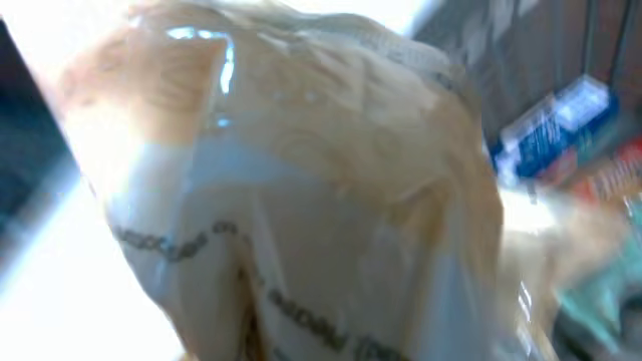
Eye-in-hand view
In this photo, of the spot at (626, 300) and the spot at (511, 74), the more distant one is the spot at (511, 74).
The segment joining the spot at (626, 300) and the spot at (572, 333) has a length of 2.2 inches.
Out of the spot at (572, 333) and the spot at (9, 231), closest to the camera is the spot at (572, 333).
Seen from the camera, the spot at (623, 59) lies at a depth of 14.6 inches.
